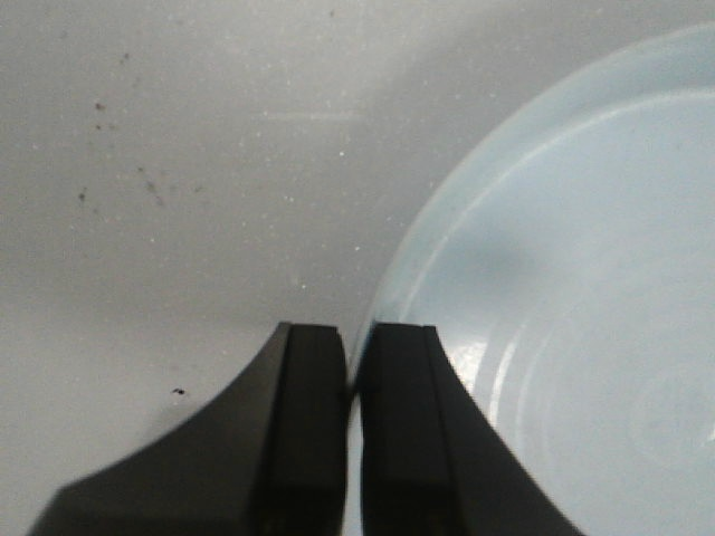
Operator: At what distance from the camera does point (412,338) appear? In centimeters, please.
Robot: 10.9 centimeters
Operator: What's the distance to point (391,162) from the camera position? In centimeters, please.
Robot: 13.3 centimeters
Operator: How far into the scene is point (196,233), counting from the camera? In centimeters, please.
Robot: 13.3 centimeters
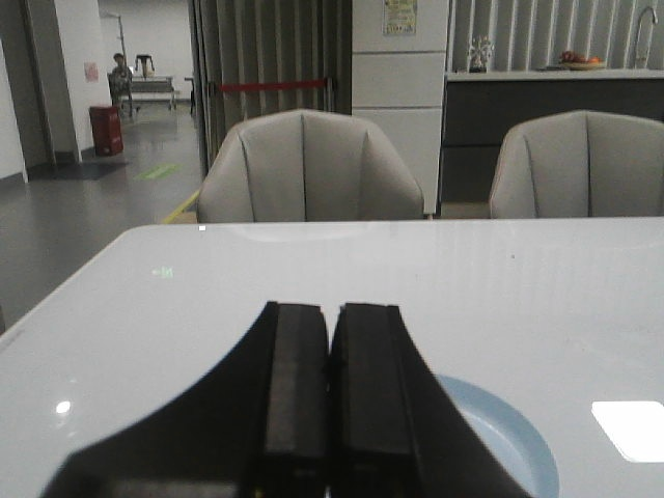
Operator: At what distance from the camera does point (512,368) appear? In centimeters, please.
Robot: 47.5 centimeters
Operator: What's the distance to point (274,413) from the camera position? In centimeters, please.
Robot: 7.9 centimeters
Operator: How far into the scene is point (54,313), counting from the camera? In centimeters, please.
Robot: 59.9 centimeters
